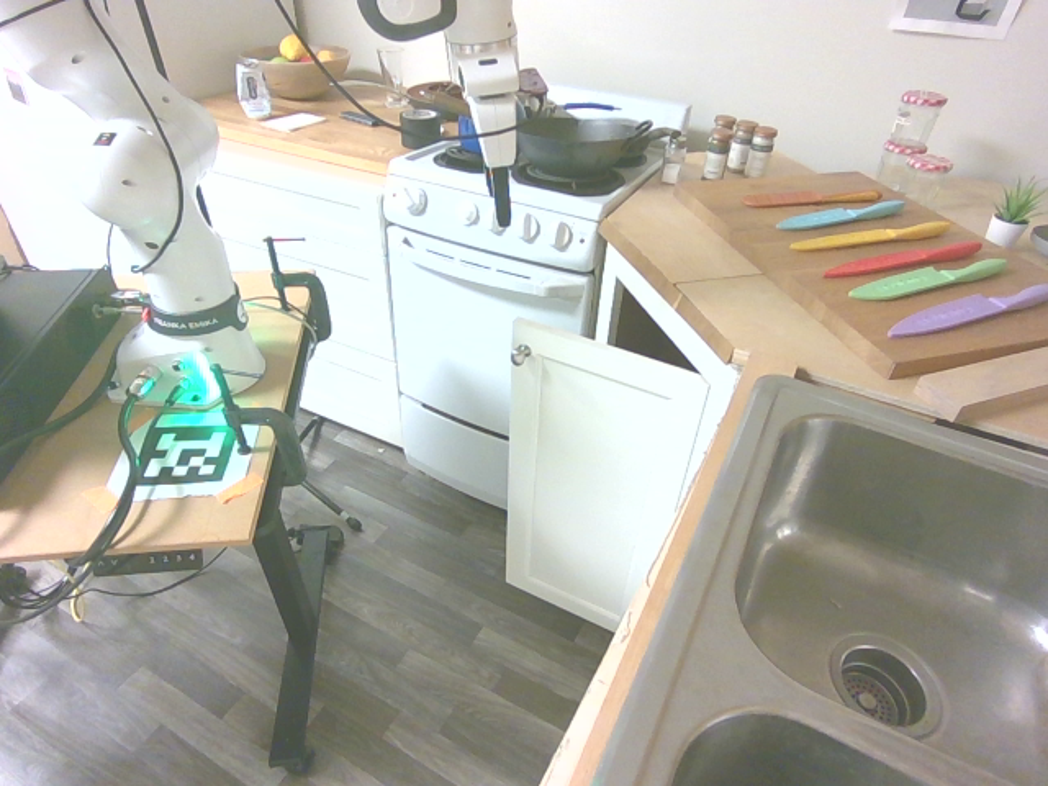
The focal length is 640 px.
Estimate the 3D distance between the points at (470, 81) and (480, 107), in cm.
2.9
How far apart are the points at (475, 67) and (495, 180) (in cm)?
13.8
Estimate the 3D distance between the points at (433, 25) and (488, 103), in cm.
10.0
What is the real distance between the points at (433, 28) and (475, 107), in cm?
9.4
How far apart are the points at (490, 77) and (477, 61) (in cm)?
3.5
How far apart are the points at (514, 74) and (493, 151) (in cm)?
8.6
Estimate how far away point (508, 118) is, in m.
0.745
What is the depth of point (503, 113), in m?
0.742
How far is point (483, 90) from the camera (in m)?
0.730
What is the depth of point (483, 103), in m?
0.738
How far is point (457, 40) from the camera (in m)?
0.743
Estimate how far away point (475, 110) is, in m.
0.738
